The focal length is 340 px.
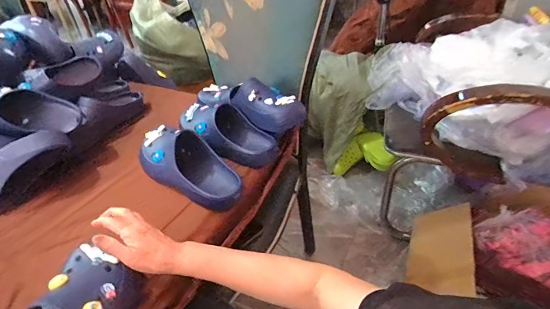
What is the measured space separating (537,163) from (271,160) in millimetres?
777

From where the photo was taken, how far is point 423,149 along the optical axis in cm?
96.4

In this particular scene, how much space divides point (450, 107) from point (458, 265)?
410 mm

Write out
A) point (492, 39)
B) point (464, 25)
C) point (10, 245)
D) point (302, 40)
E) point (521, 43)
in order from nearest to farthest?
point (10, 245) < point (302, 40) < point (521, 43) < point (492, 39) < point (464, 25)

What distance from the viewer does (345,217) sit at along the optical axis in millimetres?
1379

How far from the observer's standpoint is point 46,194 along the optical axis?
0.730 m

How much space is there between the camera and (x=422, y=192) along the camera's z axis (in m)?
1.436

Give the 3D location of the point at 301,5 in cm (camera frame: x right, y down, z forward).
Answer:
(5.7, -32.6, 74.9)

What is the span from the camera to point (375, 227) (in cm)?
132.7

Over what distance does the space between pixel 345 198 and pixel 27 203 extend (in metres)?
1.094

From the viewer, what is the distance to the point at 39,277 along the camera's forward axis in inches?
22.25

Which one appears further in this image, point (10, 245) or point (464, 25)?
point (464, 25)

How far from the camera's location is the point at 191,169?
742 mm

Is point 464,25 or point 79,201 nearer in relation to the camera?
point 79,201

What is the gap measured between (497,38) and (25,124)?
1.372 meters

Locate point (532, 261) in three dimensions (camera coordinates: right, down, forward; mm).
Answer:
(627, 261, 836)

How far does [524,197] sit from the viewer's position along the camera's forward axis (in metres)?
0.927

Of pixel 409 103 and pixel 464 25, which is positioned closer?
pixel 409 103

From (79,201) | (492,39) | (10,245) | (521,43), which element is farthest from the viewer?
(492,39)

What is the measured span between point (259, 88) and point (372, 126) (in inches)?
36.43

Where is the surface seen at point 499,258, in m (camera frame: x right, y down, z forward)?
(0.581, 0.269, 0.888)

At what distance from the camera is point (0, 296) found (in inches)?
21.02

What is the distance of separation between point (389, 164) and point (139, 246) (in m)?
1.129
